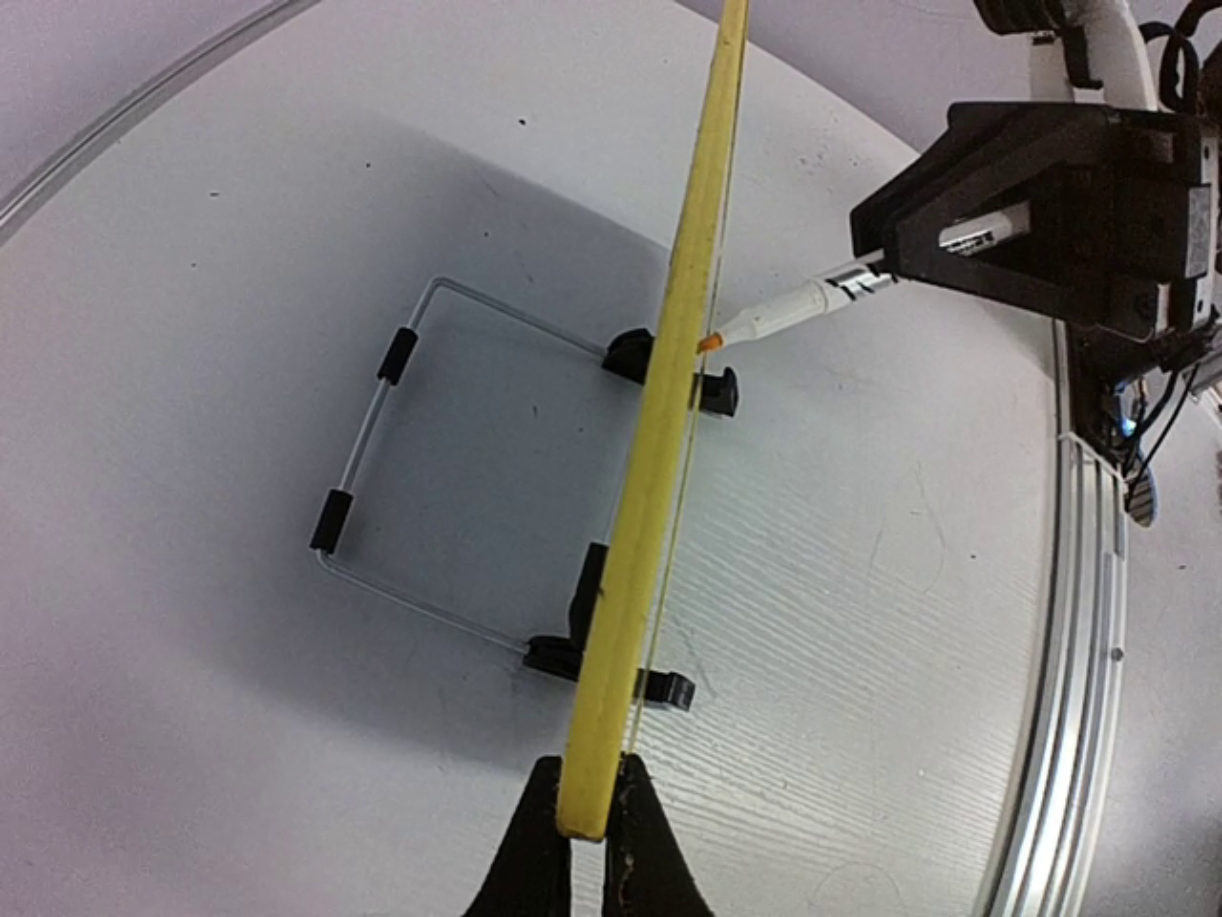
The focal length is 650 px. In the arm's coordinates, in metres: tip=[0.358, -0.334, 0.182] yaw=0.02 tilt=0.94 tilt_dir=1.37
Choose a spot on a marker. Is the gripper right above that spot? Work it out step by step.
Marker: at (860, 277)
Where the gripper would land: (474, 757)
Error right in the picture ≈ 0.069 m
Error up in the picture ≈ 0.113 m
Picture right, in the arm's axes = (cos(yaw), sin(yaw)) = (cos(0.02), sin(0.02)) = (1.000, 0.020)
Picture up, in the arm's axes = (-sin(yaw), cos(yaw)) = (-0.020, 1.000)
Move = error right × picture right + error up × picture up = 0.069 × (1.000, 0.020) + 0.113 × (-0.020, 1.000) = (0.067, 0.114) m
Target = tip + move = (0.358, -0.334) + (0.067, 0.114) = (0.425, -0.220) m
Length of the move = √(0.067² + 0.114²) = 0.132 m
Lined up (within 0.02 m)? 0.132 ≥ 0.02, so no
